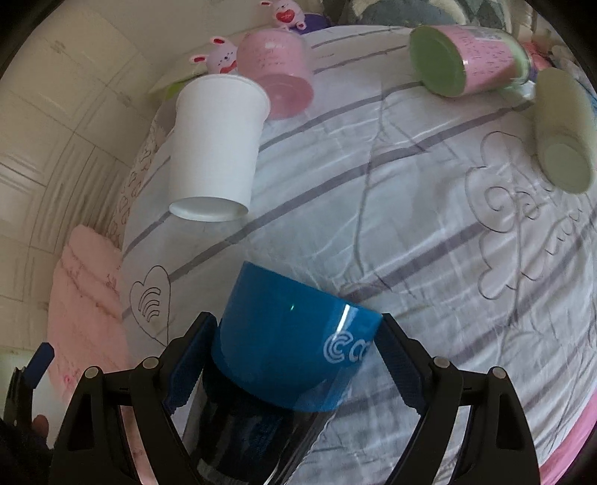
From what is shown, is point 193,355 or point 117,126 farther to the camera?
point 117,126

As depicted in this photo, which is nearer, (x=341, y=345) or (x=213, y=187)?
(x=341, y=345)

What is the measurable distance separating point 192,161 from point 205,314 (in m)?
0.084

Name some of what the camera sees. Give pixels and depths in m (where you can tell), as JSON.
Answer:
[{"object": "pink cup", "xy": [278, 71], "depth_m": 0.121}, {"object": "green-ended jar", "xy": [466, 60]}, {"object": "white paper cup", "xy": [216, 149], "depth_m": 0.114}]

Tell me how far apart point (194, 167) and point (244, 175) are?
30 millimetres

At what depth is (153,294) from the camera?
16.4cm

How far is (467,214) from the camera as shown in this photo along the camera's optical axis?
10.8cm

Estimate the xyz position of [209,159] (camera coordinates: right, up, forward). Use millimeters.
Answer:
(-47, 53, 113)

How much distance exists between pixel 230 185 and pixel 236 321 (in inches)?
2.85

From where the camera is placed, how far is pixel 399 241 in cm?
11.9

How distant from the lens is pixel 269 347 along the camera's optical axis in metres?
0.078

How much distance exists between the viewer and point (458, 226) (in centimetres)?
10.9

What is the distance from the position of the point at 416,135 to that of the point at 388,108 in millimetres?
34

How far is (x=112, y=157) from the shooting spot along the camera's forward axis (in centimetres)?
115.3

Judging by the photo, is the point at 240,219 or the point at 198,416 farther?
the point at 240,219

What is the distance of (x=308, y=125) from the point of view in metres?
0.156

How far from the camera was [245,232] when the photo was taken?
0.149 meters

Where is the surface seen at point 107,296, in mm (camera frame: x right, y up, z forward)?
(-575, -124, 529)
